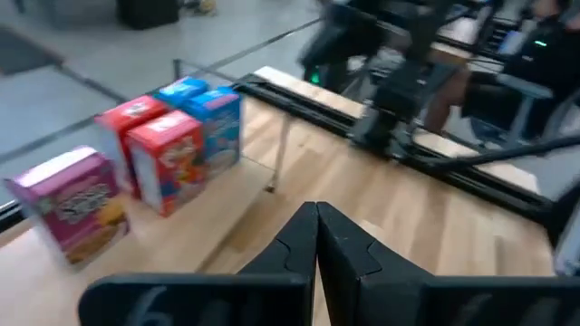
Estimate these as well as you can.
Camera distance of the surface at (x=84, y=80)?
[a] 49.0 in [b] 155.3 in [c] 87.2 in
c
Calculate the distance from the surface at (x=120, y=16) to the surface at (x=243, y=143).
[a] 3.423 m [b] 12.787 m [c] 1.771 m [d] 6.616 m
a
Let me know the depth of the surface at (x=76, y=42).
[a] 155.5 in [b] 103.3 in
b
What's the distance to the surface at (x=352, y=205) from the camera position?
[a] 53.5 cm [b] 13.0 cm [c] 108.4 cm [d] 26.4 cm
a
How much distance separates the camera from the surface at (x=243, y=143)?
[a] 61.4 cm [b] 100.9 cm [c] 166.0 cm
a
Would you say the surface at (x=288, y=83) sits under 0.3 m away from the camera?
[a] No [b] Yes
a
